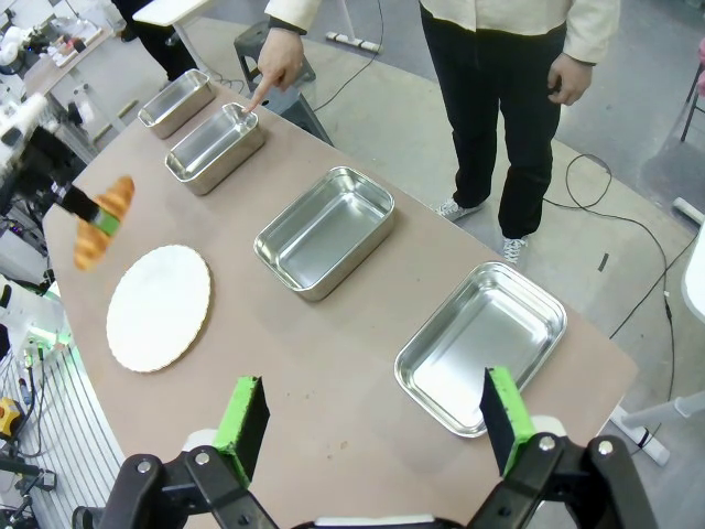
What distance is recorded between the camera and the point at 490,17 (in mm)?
618

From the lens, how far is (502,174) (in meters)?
1.622

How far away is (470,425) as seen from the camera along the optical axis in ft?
1.367

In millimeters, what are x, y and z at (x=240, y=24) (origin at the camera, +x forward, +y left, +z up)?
(2910, 984, 2165)

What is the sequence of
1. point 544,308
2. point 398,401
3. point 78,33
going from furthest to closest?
1. point 78,33
2. point 398,401
3. point 544,308

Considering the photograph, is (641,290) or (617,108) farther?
(617,108)

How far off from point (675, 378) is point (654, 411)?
16.30 inches

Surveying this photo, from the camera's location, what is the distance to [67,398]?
0.728 metres

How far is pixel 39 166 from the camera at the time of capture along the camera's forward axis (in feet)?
1.167

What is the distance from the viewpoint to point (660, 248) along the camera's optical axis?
1266 millimetres

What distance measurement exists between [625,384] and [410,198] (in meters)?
0.392

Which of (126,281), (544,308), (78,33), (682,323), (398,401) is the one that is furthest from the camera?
(78,33)

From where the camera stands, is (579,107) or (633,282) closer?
(633,282)

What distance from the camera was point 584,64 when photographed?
0.538 m

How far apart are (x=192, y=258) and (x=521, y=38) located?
738 mm

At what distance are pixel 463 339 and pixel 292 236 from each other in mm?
286

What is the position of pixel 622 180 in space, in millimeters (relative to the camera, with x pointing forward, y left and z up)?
(1443, -1192, 409)

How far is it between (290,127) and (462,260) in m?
0.423

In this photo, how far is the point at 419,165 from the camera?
68.98 inches

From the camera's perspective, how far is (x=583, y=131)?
1.611 m

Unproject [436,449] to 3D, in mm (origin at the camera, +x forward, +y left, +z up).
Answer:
(414, -95, -200)

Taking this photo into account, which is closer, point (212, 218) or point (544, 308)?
point (544, 308)

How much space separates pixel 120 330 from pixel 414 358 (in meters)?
0.485
